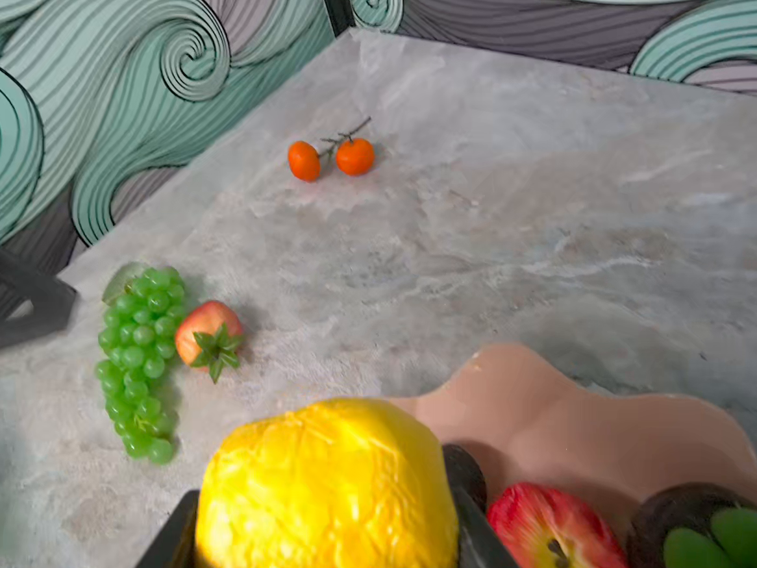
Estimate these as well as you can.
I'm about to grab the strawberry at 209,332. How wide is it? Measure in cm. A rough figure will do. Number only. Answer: 5
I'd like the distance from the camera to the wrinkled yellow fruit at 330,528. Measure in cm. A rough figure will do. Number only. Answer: 7
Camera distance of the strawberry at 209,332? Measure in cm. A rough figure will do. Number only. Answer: 37
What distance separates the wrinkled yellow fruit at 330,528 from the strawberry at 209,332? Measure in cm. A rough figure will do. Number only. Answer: 31
